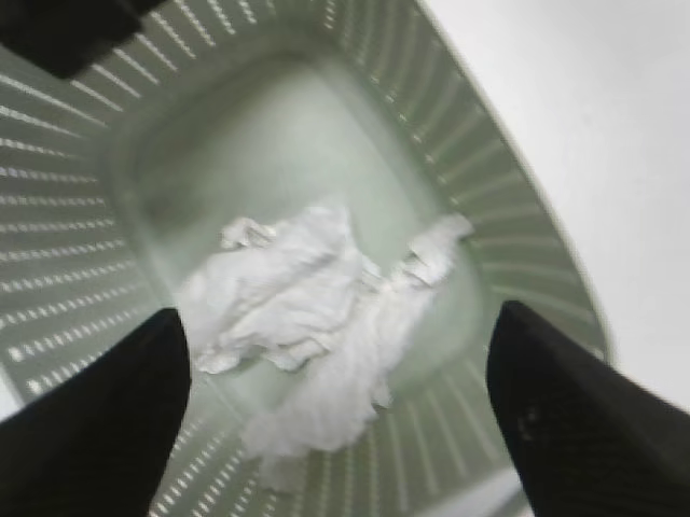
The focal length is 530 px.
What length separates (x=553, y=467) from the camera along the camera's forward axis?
92 millimetres

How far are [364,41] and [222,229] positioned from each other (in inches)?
4.57

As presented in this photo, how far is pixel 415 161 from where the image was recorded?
26.7 centimetres

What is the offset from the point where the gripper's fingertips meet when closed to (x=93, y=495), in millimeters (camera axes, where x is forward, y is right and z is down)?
(-44, -36, 12)

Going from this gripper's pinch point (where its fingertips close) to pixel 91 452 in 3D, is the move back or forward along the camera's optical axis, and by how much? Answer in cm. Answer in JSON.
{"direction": "back", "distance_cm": 4.4}

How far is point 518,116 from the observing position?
0.26 meters

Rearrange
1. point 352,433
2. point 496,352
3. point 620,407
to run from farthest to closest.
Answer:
1. point 352,433
2. point 496,352
3. point 620,407

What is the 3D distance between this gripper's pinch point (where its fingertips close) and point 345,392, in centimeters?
14.2

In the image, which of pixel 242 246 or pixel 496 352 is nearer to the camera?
pixel 496 352

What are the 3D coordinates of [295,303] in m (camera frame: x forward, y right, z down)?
(0.258, -0.025, 0.031)

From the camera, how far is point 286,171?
0.891 ft

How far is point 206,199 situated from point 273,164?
39 mm

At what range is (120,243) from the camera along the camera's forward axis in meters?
0.26

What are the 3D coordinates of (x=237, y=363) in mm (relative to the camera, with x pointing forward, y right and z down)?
(260, -54, 61)

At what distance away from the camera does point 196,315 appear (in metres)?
0.25

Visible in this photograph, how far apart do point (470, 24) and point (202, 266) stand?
0.18 m

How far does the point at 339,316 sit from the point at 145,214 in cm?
11.4

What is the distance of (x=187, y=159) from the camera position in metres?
0.28

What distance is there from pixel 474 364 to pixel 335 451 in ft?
0.26

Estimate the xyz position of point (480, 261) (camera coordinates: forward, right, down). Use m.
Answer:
(0.260, 0.065, 0.011)

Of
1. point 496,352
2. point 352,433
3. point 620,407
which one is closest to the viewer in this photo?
point 620,407

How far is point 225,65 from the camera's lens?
271mm

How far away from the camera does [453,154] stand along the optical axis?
250 millimetres

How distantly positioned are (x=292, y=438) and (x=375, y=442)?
1.57 inches

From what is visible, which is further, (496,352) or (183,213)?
(183,213)

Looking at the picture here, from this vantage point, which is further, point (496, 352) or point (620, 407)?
point (496, 352)

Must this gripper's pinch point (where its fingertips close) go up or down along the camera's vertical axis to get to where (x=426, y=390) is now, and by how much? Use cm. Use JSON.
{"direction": "down", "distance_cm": 4.8}
